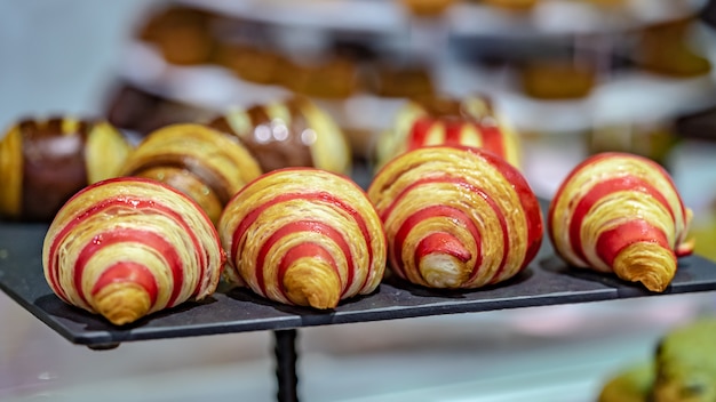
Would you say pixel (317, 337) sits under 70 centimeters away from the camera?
no
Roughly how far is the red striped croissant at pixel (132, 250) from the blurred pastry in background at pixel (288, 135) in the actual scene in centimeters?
24.8 centimeters or so.
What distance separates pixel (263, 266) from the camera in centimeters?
Pixel (263, 266) sits about 68.6 centimeters away.
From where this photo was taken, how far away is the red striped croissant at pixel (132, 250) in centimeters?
That's 64.7 centimeters.
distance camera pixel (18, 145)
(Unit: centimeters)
Estimated at 87.0 centimeters.
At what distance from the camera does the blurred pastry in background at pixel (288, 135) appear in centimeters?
Somewhere near 88.2 centimeters.
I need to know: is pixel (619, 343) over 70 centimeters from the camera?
yes
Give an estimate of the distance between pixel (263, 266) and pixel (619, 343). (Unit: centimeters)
The distance is about 33.5 centimeters.
